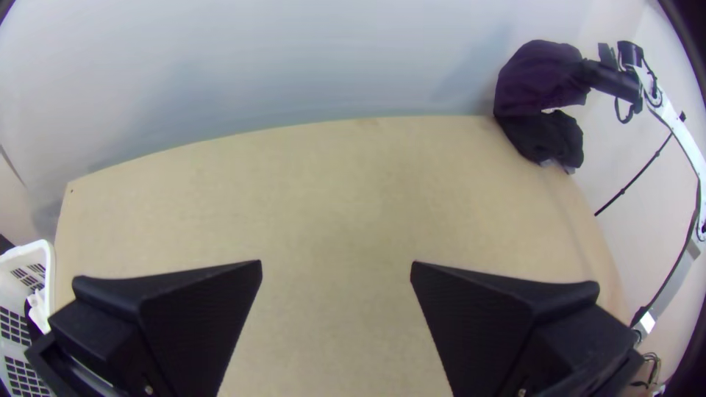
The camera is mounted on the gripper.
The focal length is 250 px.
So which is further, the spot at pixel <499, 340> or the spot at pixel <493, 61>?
The spot at pixel <493, 61>
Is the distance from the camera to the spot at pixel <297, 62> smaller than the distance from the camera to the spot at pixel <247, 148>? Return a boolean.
False
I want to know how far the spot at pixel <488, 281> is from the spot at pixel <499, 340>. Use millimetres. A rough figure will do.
18 mm
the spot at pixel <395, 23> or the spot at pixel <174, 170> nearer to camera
The spot at pixel <174, 170>
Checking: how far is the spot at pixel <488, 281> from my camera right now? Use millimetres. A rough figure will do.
61 mm
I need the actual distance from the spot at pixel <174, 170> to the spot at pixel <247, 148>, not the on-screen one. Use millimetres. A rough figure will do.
120 mm
